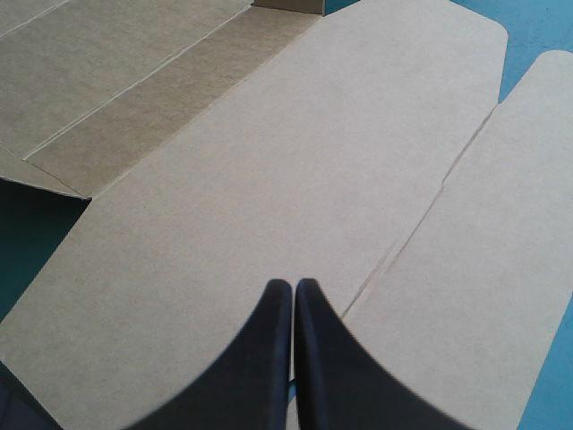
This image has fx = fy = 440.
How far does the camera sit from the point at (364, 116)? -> I'd estimate 372 mm.
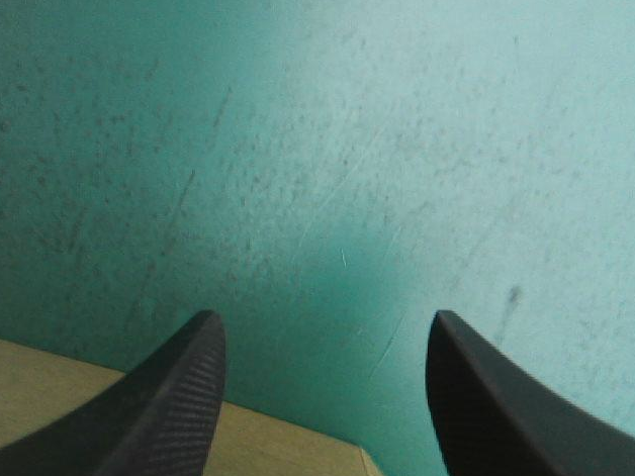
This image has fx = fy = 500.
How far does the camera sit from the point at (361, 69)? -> I'd estimate 280 mm.
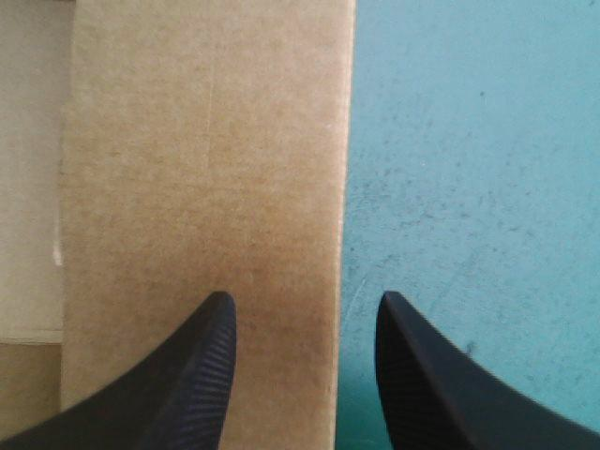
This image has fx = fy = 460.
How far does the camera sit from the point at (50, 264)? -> I'd estimate 235 mm.
